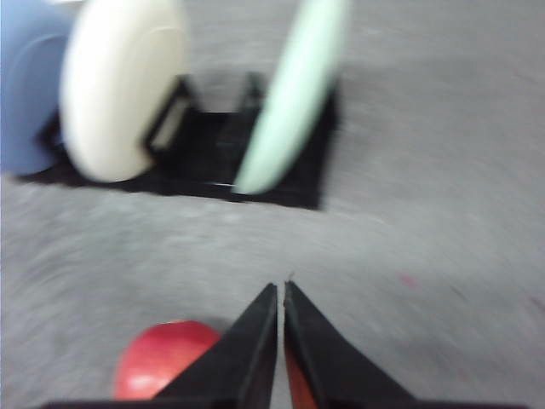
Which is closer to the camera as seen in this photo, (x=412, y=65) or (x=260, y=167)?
(x=260, y=167)

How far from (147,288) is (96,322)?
5.2 centimetres

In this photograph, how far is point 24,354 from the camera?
0.341 meters

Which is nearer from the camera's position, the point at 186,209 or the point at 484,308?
the point at 484,308

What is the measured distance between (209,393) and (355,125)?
0.379 m

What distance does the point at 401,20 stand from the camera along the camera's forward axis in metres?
0.519

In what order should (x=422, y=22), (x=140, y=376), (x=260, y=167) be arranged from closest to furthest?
(x=140, y=376) < (x=260, y=167) < (x=422, y=22)

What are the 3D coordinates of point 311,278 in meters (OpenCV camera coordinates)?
(0.026, 0.063, 0.323)

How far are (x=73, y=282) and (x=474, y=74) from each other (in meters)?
0.471

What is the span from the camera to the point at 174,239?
38.1 centimetres

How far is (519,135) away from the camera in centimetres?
36.4

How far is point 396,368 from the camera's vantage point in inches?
10.60

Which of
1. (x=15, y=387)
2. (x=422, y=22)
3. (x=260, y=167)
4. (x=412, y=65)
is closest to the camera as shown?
(x=260, y=167)

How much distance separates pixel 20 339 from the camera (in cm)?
35.2

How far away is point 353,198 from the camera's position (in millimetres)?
359

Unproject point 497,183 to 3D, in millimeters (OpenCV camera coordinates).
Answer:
(189, -17, 337)

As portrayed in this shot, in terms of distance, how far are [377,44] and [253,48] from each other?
0.176m

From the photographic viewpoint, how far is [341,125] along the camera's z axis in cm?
41.9

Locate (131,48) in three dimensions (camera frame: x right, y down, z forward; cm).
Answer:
(-12.1, -12.6, 31.6)

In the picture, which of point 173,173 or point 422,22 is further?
point 422,22

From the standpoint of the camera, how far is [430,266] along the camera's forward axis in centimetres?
30.6

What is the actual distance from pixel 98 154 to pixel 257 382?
298 mm

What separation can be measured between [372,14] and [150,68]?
34.0cm
